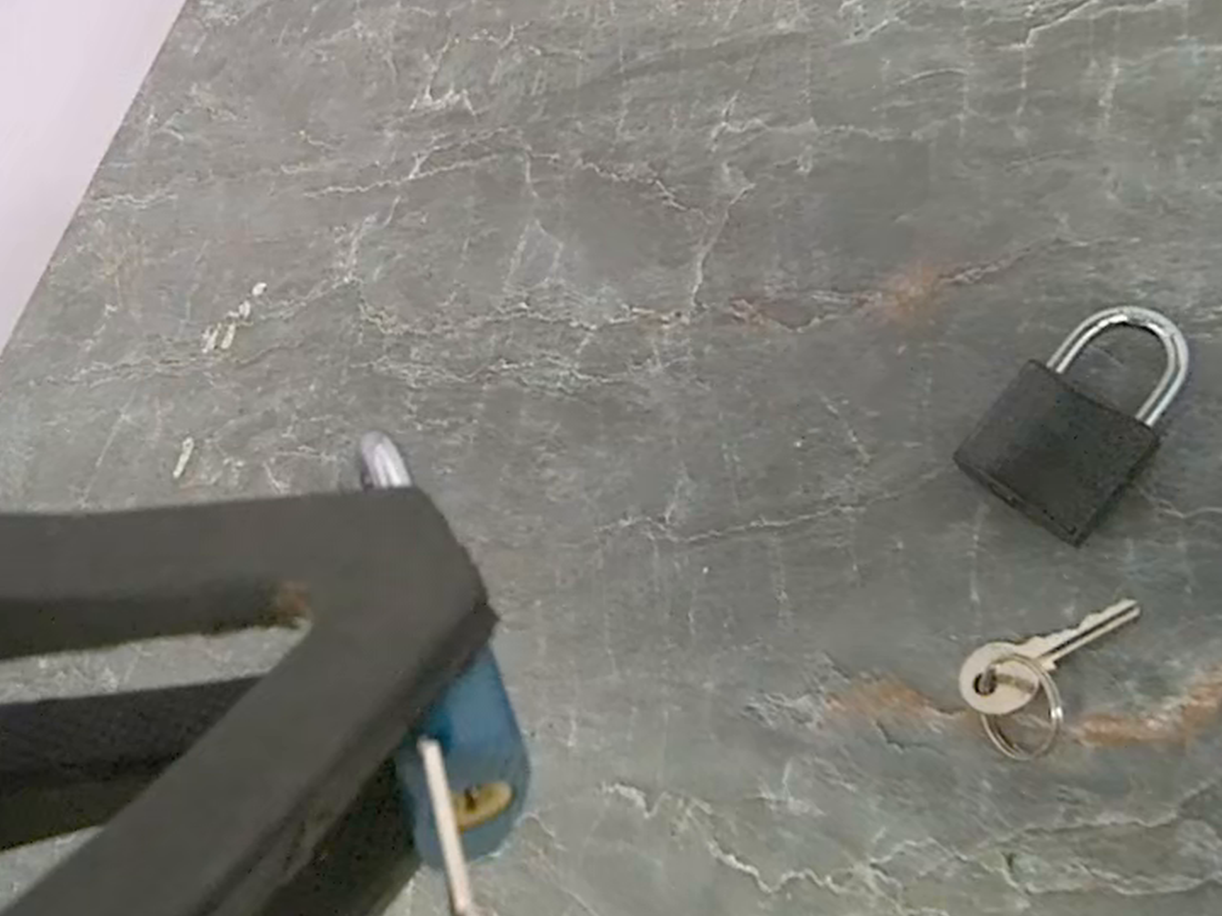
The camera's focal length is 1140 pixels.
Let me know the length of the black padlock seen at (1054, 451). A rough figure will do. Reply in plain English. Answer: It comes to about 5 cm.
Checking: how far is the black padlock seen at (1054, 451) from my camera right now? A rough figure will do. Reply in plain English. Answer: Roughly 25 cm from the viewpoint.
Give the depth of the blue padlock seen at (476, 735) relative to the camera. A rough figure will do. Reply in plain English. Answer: 11 cm from the camera.
